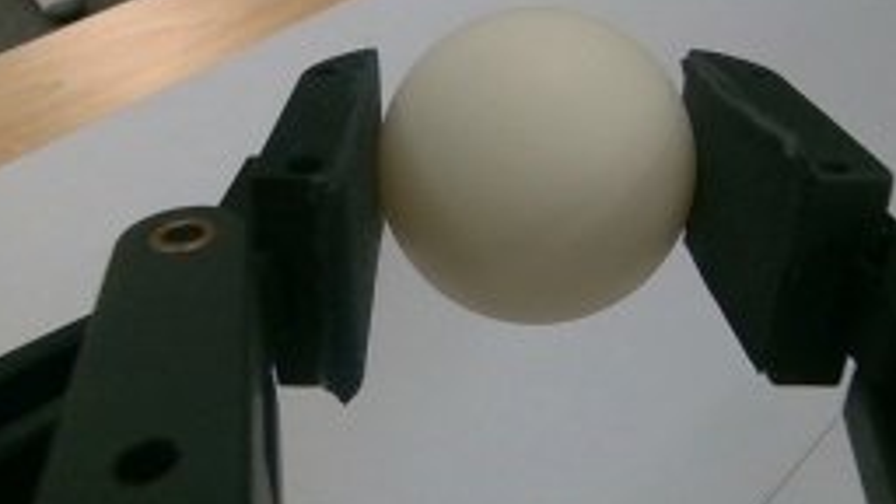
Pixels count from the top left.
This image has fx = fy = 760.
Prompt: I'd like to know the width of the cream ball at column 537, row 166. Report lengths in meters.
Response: Around 0.043 meters.

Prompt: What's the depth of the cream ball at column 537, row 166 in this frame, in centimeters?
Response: Around 9.6 centimeters.

